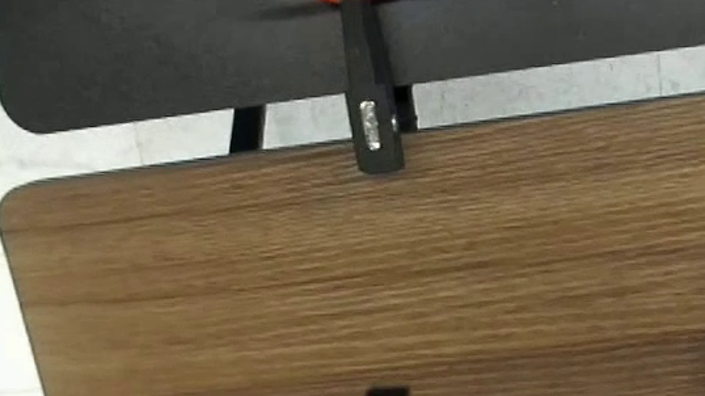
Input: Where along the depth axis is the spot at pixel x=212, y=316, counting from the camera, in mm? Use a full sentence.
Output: Along the camera's viewing axis, the spot at pixel x=212, y=316 is 453 millimetres out.
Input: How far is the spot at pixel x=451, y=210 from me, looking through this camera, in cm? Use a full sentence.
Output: The distance between the lens and the spot at pixel x=451, y=210 is 42.7 centimetres.
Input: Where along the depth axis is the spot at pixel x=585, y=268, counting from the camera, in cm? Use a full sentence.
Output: The z-distance from the camera to the spot at pixel x=585, y=268 is 42.3 centimetres.
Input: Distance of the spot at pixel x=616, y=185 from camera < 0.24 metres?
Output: No.
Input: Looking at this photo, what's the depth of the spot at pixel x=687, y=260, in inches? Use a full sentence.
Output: Measured from the camera, the spot at pixel x=687, y=260 is 16.4 inches away.
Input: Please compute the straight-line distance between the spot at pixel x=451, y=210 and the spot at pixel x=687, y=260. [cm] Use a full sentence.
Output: The distance of the spot at pixel x=451, y=210 from the spot at pixel x=687, y=260 is about 10.9 centimetres.
